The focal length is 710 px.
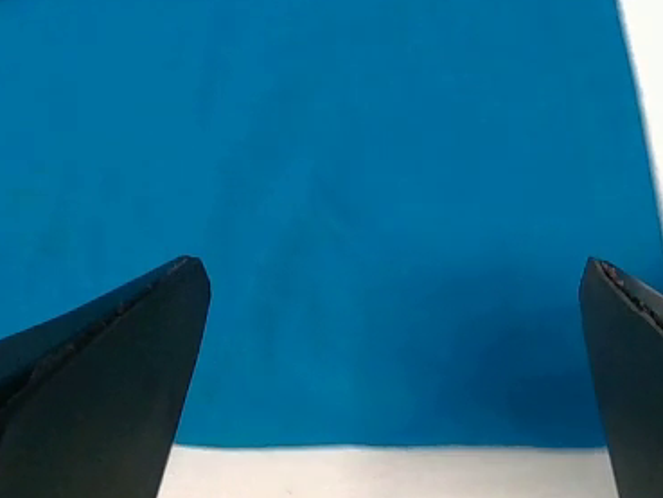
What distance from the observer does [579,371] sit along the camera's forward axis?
21.4 cm

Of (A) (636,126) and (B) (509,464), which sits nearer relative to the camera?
(A) (636,126)

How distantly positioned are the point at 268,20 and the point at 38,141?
0.386 ft

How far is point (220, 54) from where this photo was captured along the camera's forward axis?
0.26 meters

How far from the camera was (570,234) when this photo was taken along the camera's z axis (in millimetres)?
209

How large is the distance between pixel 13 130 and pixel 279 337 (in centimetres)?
14.6

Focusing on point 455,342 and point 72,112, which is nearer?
point 455,342

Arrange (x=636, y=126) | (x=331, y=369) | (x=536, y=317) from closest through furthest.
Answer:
(x=636, y=126) < (x=536, y=317) < (x=331, y=369)

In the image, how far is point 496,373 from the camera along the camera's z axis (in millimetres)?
227

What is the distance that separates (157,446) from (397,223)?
0.406 ft

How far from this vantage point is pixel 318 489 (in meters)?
0.27

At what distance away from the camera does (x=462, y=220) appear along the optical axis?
8.80 inches

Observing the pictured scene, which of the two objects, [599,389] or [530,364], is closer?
[599,389]

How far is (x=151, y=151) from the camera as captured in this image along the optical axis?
275 millimetres

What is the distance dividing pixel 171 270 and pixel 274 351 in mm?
130

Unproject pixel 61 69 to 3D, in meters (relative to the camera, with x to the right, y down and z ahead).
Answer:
(-0.106, -0.072, 0.290)

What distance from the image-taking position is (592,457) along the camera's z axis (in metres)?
0.22

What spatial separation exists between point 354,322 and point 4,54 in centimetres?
18.6

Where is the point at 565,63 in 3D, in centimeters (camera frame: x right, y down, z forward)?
(7.0, -5.5, 20.1)

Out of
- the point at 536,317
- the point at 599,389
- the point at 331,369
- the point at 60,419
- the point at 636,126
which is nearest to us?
the point at 60,419

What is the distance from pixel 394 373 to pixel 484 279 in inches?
1.85

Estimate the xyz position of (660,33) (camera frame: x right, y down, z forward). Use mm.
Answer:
(94, -61, 187)

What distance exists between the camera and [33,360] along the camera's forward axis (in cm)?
9.6
